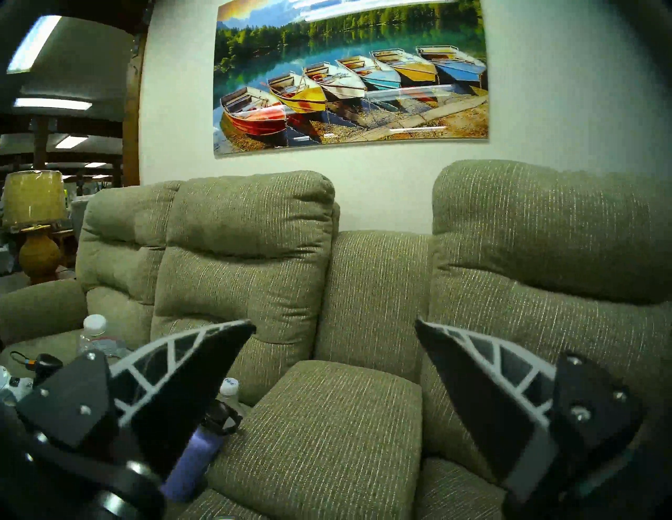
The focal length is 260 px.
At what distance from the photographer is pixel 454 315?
51.5 cm

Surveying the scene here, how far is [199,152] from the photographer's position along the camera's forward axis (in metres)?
1.260

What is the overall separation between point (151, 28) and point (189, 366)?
7.356 feet

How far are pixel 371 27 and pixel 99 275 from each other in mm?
1540

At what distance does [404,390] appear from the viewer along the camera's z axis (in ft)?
1.696

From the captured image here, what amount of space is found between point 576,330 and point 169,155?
181.3 centimetres

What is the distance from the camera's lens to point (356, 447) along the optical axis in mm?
366

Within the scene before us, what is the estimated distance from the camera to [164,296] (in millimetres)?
789

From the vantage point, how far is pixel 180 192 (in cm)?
83.1

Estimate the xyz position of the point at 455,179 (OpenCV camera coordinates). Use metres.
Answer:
(0.278, -0.170, 0.556)

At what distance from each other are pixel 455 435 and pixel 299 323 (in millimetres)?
438

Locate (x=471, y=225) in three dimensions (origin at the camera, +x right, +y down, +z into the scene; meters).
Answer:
(0.292, -0.063, 0.517)

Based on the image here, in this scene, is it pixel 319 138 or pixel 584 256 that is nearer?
pixel 584 256

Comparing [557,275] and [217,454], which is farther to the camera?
[557,275]

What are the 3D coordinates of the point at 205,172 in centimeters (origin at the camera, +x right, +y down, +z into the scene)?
(-65.6, -42.9, 126.7)

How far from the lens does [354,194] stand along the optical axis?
39.49 inches

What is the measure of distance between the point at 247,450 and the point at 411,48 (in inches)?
48.04

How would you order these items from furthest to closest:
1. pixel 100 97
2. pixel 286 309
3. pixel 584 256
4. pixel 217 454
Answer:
1. pixel 100 97
2. pixel 286 309
3. pixel 584 256
4. pixel 217 454

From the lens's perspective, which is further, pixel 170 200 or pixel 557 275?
pixel 170 200

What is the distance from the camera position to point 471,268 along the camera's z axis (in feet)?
1.697

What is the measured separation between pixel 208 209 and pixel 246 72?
0.767 m

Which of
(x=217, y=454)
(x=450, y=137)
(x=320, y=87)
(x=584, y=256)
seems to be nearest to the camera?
(x=217, y=454)

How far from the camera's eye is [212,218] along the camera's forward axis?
0.735 m
